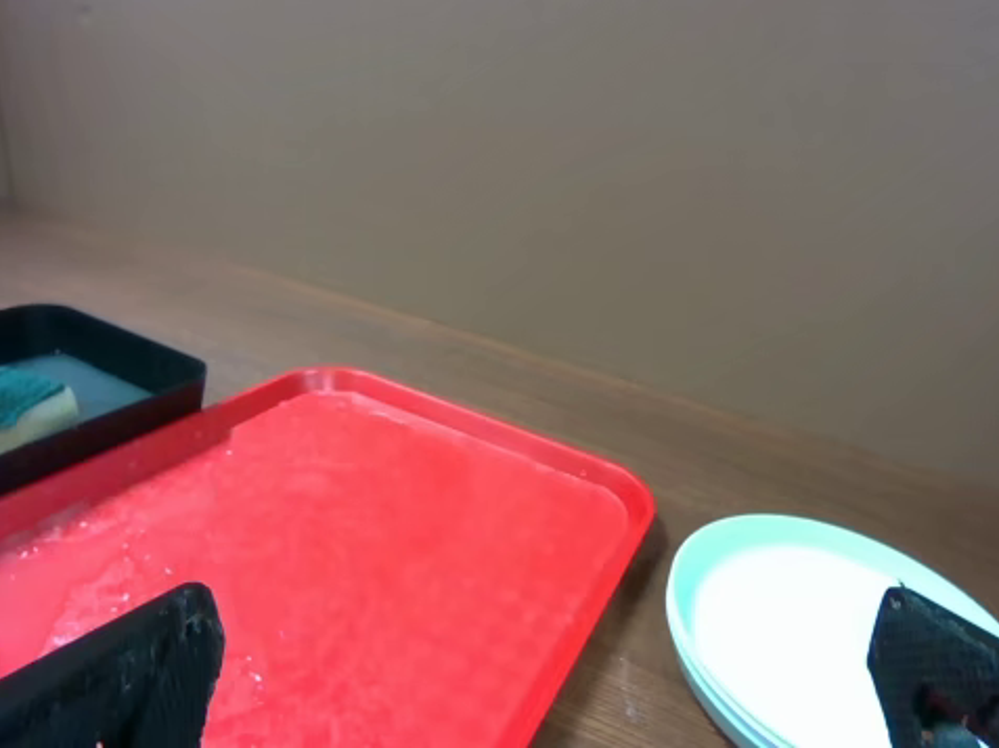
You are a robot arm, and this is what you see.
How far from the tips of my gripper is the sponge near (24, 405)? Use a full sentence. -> The sponge near (24, 405) is located 0.448 meters from the end effector's fingertips.
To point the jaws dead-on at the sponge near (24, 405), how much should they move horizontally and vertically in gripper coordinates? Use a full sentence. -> In the end effector's frame, pointing the fingers straight at the sponge near (24, 405) calls for a shift of 0.321 meters to the left and 0.120 meters down.
